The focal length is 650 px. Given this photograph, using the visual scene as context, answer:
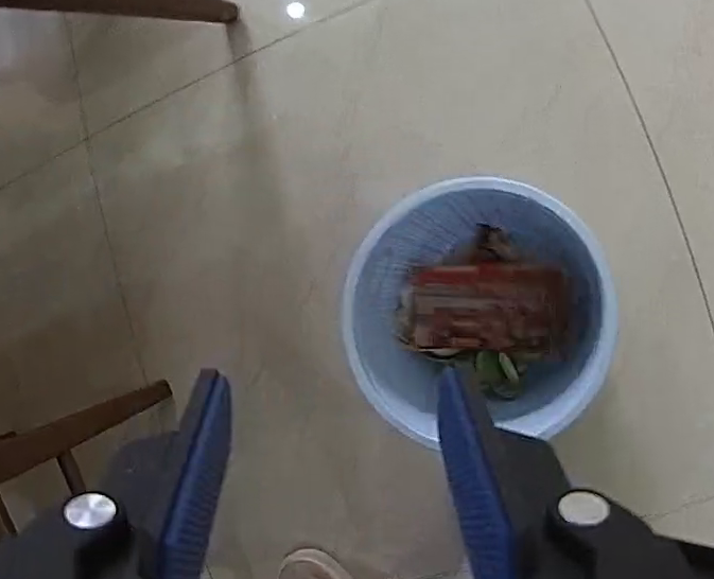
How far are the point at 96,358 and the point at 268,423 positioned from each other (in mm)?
318

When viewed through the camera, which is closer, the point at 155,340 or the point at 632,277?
the point at 632,277

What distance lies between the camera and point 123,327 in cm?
97.7

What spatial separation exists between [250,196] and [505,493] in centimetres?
85.7

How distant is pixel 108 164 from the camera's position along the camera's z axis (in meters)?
0.987

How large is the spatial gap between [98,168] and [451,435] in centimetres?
100.9

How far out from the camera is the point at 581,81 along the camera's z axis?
777 mm

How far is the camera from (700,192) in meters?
0.735

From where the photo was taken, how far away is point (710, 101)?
0.727 meters

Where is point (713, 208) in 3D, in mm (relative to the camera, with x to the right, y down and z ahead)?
(450, -92, 731)

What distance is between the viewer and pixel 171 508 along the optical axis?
0.084m

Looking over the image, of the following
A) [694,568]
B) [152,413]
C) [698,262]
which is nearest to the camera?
[694,568]

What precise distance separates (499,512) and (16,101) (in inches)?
48.14

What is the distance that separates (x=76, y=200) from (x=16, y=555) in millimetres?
1043

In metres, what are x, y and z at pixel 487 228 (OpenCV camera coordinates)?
(0.135, -0.062, 0.664)

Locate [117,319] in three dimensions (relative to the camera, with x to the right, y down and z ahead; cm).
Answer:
(-37.6, 5.3, 98.1)

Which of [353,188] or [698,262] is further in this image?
[353,188]

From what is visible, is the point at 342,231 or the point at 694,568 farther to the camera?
the point at 342,231

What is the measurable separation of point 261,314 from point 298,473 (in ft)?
0.760

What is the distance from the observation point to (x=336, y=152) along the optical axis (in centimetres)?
87.4

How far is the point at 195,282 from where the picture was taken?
939 millimetres

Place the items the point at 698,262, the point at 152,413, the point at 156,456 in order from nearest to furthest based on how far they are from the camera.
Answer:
the point at 156,456, the point at 698,262, the point at 152,413

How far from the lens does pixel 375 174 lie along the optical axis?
86.0cm
